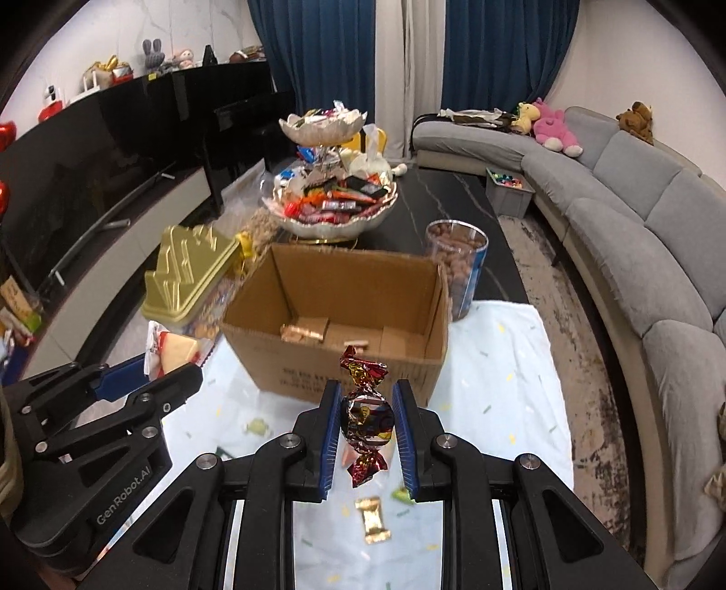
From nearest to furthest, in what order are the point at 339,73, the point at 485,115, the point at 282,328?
the point at 282,328, the point at 485,115, the point at 339,73

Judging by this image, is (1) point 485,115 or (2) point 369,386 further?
(1) point 485,115

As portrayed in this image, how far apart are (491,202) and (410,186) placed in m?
0.936

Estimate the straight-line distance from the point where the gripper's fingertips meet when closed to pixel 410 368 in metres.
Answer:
0.119

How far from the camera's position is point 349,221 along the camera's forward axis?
0.528 metres

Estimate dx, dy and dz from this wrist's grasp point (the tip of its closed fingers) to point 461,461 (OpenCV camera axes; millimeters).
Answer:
(24, 4, -65)

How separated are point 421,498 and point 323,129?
1.936 feet

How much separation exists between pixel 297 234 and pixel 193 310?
0.801 ft

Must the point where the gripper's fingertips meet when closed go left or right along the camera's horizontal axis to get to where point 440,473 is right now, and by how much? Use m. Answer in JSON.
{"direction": "right", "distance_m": 0.019}

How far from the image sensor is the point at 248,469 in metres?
0.065

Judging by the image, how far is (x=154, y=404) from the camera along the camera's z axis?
0.307 ft

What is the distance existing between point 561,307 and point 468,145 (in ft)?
3.864

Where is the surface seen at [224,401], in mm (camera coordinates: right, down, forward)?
(-213, 134, 363)

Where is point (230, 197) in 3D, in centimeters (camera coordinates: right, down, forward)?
(-29.4, -24.7, 51.2)

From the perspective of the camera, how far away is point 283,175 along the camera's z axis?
74.5 cm

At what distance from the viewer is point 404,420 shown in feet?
0.293

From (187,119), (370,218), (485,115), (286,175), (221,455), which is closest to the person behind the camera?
(221,455)

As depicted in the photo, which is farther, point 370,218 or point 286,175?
point 286,175

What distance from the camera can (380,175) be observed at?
60.2 centimetres

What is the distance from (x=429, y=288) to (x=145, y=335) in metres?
1.253

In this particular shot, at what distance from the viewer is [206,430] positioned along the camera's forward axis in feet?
1.084

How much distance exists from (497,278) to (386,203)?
10.94 inches

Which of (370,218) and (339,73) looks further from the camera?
(339,73)

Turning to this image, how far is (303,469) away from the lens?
6.7 cm

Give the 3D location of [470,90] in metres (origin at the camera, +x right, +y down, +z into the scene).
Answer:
(0.926, -1.989, 1.793)

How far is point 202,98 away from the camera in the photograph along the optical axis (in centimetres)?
123.1

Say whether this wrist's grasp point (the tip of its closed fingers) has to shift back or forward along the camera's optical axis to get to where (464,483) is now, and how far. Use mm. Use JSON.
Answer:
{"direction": "back", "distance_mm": 73}
